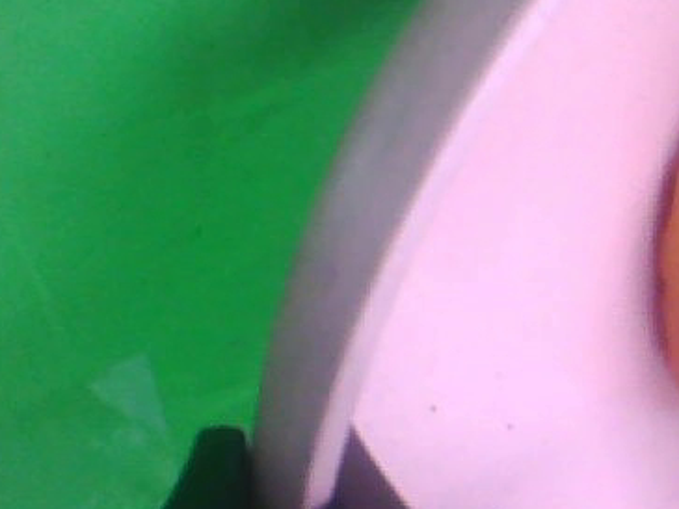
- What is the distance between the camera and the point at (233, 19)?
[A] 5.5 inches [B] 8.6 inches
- [B] 8.6 inches
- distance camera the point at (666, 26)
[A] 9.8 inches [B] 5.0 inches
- [B] 5.0 inches
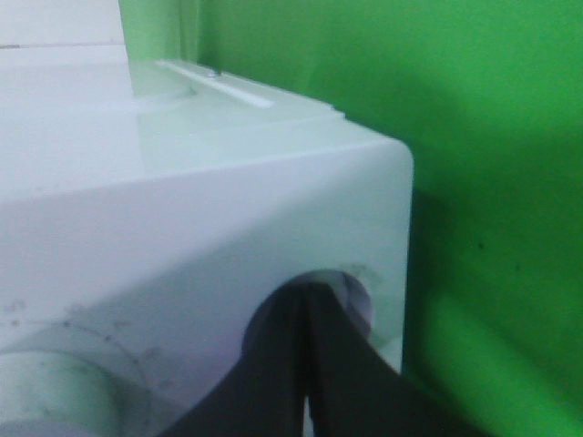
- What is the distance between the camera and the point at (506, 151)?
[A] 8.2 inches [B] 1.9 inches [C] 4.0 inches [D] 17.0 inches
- [C] 4.0 inches
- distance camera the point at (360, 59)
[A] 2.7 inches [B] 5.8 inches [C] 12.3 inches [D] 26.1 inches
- [B] 5.8 inches
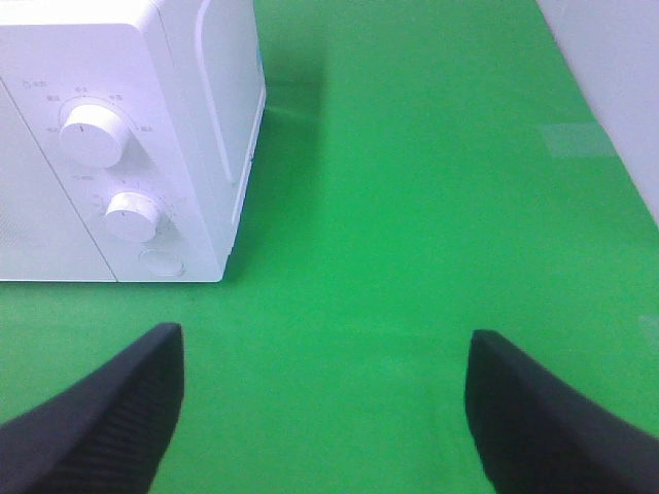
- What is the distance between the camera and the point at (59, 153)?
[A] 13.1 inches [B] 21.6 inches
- [A] 13.1 inches
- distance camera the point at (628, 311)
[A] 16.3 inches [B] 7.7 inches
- [A] 16.3 inches
